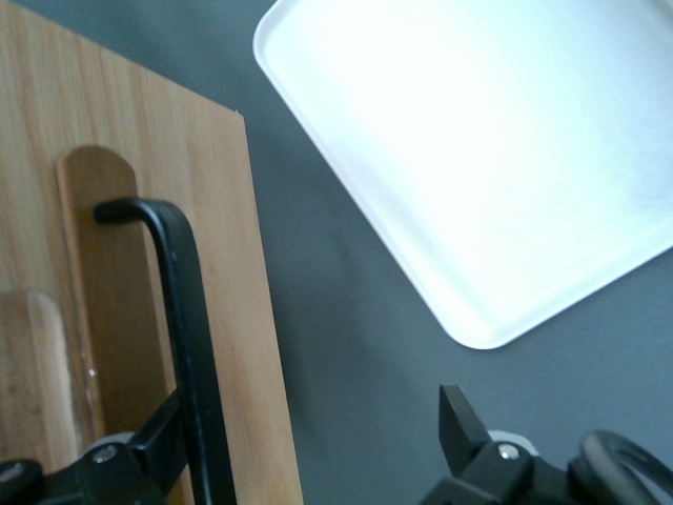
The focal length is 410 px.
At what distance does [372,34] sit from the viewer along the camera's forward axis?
0.370m

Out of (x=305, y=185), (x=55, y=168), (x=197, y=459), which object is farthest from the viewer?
(x=305, y=185)

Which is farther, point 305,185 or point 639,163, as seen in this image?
point 305,185

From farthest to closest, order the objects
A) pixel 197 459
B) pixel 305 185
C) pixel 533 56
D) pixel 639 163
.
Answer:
pixel 305 185 → pixel 533 56 → pixel 639 163 → pixel 197 459

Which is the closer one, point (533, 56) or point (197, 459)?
point (197, 459)

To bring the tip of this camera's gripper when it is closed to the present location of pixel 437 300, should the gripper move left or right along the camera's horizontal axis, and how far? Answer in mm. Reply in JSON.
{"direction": "right", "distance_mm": 95}

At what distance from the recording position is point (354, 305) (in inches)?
15.43

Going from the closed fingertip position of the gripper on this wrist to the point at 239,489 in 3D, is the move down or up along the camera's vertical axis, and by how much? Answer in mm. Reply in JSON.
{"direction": "down", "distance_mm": 56}

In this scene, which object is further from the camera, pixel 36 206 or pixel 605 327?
pixel 605 327

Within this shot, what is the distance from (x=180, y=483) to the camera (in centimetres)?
13.8

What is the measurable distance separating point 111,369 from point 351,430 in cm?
30.7

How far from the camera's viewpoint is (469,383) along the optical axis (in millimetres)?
355

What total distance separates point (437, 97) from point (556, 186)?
124 millimetres

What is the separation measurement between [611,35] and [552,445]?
1.070 feet

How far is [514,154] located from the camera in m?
0.331

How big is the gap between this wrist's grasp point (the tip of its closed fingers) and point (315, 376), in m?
0.269

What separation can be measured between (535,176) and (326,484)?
0.357m

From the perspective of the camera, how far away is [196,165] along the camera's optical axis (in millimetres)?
210

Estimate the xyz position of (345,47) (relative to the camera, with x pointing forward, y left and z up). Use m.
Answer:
(0.380, -0.004, 0.193)

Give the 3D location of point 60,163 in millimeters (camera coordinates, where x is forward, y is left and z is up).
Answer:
(144, 100, 32)

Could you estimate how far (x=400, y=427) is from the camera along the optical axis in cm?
38.0

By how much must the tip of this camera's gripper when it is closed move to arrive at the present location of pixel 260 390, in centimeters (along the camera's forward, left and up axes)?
(6.2, 3.4, -2.1)

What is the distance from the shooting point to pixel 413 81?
1.175 ft

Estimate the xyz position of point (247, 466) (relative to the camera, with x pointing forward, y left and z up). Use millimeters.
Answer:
(195, 45, -103)

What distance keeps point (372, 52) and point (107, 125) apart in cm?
27.4

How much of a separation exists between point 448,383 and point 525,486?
0.288m

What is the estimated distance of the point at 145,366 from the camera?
15.2 centimetres
